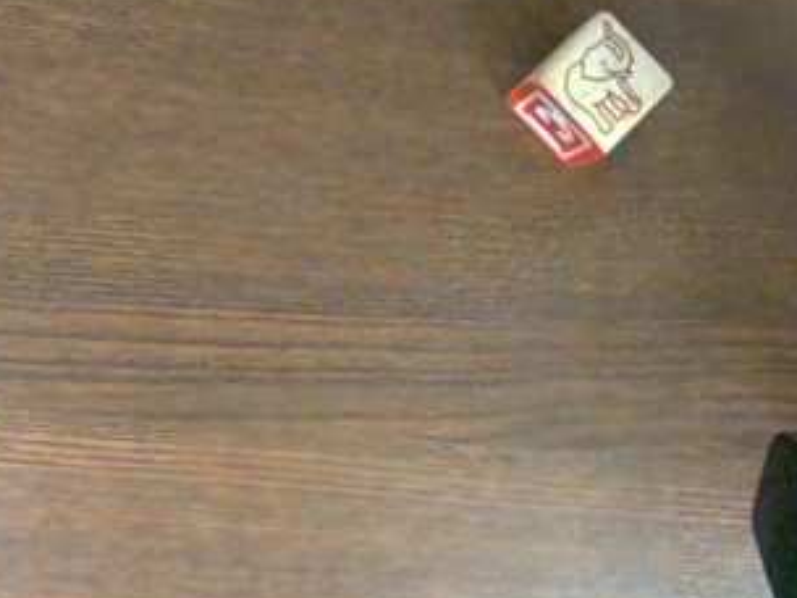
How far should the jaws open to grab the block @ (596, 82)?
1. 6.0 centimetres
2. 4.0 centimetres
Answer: 2
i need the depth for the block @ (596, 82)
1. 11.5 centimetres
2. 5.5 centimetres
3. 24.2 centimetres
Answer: 3
